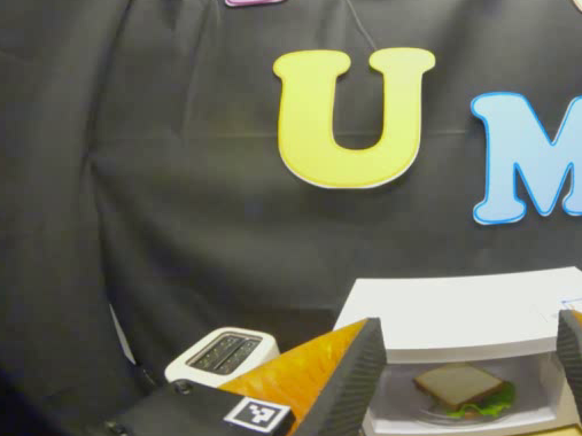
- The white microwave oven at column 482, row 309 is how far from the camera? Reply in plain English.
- The depth is 18.0 inches.
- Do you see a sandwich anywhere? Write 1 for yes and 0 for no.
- 1
